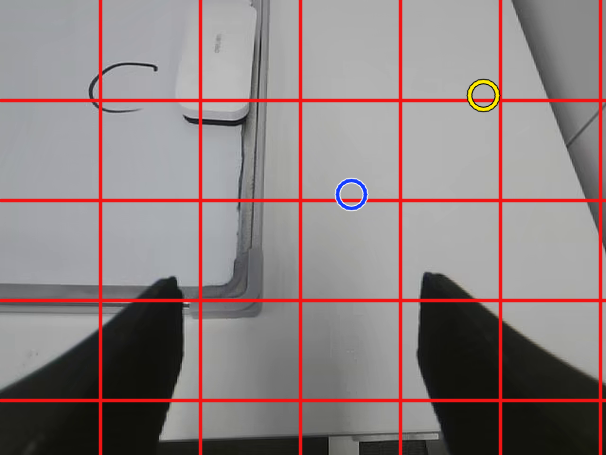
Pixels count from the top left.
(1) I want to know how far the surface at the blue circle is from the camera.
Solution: 40.2cm
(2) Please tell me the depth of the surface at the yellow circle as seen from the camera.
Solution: 46.9cm
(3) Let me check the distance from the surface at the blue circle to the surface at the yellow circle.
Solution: 18.5cm
